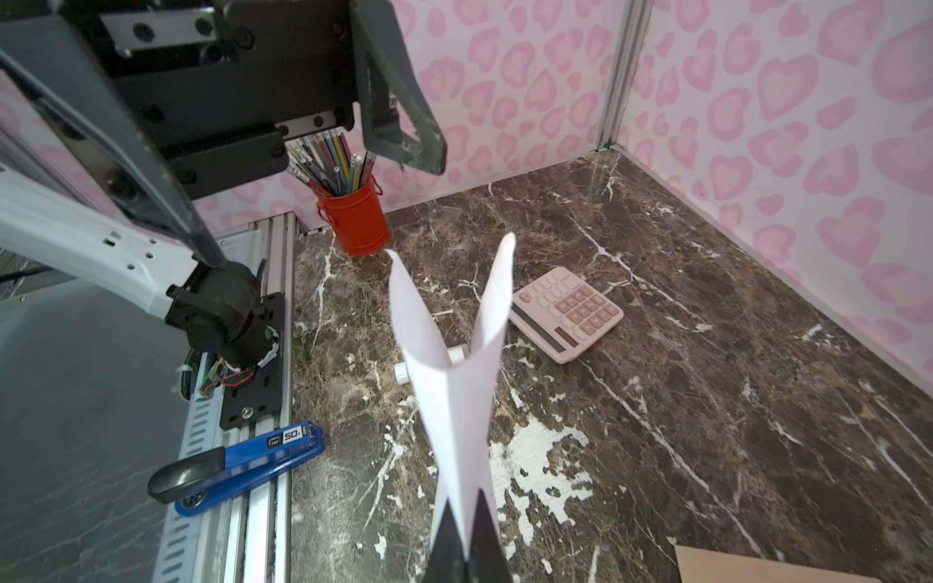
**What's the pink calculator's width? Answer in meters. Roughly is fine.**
0.11 metres

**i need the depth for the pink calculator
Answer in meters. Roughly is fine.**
0.44 metres

